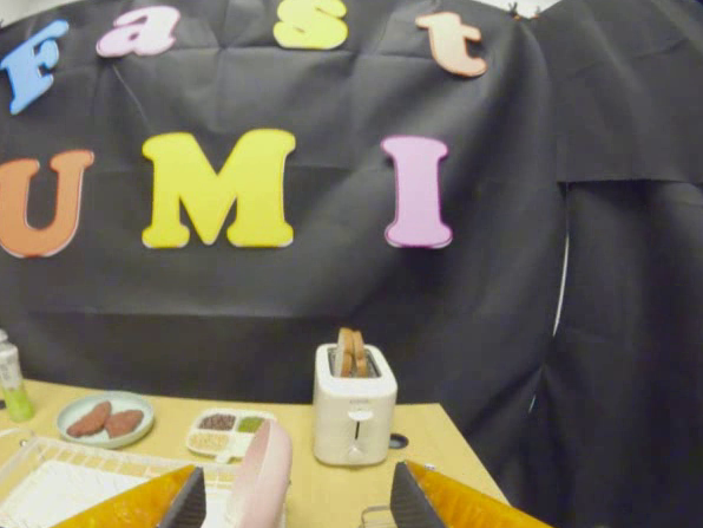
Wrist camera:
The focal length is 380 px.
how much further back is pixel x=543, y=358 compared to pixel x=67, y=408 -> 0.406 m
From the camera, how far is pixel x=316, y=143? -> 0.837 m
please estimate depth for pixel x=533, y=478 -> 0.818 m
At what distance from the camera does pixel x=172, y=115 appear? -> 0.761 m
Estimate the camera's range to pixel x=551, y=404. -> 0.865 m
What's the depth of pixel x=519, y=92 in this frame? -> 0.915 m
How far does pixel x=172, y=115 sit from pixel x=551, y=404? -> 1.270 m
